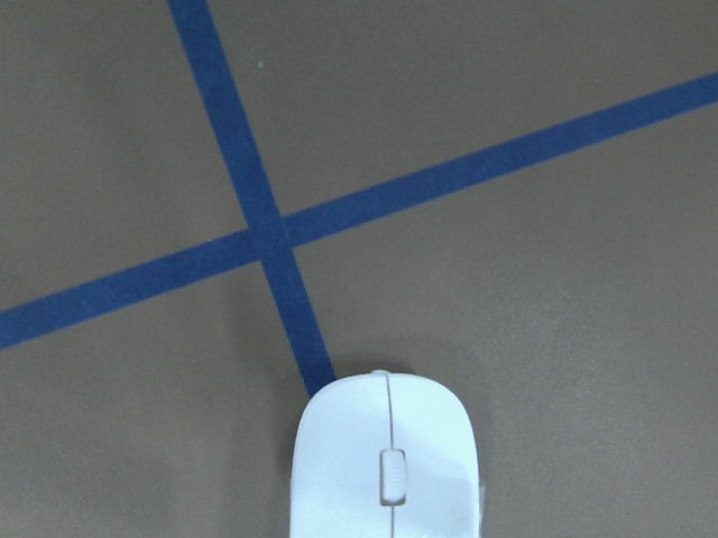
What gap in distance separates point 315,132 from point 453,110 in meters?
0.045

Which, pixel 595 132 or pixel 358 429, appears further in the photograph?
pixel 595 132

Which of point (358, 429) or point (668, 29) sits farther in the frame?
point (668, 29)

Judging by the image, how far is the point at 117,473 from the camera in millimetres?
158

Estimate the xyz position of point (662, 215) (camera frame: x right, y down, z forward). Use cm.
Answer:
(10.9, -2.0, 18.7)

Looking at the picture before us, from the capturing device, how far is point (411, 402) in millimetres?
148

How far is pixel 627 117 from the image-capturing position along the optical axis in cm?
17.8

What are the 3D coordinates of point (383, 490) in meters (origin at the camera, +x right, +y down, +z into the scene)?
(0.006, 0.059, 0.139)

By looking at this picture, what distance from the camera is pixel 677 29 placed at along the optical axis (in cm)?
17.9

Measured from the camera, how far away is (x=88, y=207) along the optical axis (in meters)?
0.147

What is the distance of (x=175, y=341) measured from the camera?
0.507 feet

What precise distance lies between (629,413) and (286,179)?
151mm

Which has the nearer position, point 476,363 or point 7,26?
point 7,26

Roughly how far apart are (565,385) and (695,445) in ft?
0.209

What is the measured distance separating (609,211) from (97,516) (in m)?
0.195

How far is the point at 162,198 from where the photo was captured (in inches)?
5.94

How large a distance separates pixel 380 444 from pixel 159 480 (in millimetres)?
71

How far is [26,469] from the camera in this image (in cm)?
15.3

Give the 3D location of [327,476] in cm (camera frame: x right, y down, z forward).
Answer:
(-0.9, 5.6, 14.1)

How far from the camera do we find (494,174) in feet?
0.561

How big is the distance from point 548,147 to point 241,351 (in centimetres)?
12.0
